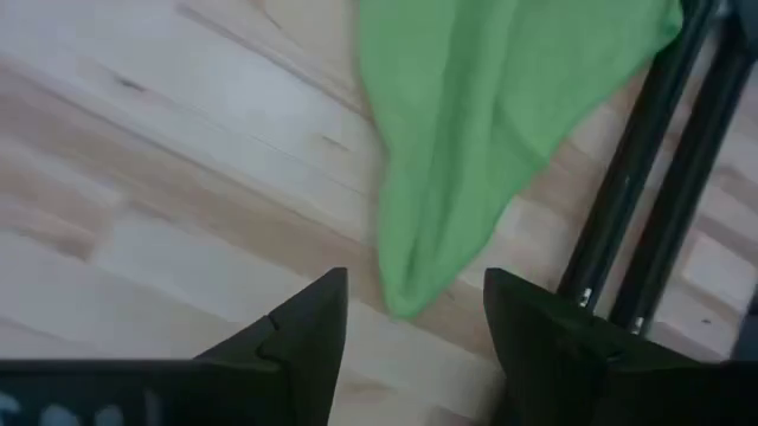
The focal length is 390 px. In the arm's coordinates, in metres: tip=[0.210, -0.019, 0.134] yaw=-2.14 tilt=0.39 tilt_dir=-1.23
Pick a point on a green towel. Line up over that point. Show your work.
Green towel: pixel (475, 130)
Going straight down, the gripper lands at: (339, 231)
Offset right in the image ≈ 0.093 m
Offset up in the image ≈ 0.069 m
Image right, in the arm's axes = (cos(yaw), sin(yaw)) = (cos(-2.14), sin(-2.14)) = (-0.539, -0.842)
Image up, in the arm's axes = (-sin(yaw), cos(yaw)) = (0.842, -0.539)
Move = offset right * image right + offset up * image up = 0.093 * (-0.539, -0.842) + 0.069 * (0.842, -0.539) = (0.008, -0.115) m
Target = tip + move = (0.210, -0.019) + (0.008, -0.115) = (0.218, -0.134) m
Distance to move = sqrt(0.008^2 + (-0.115)^2) = 0.115 m
Lined up before moving (within 0.02 m)? 0.115 >= 0.02, so no
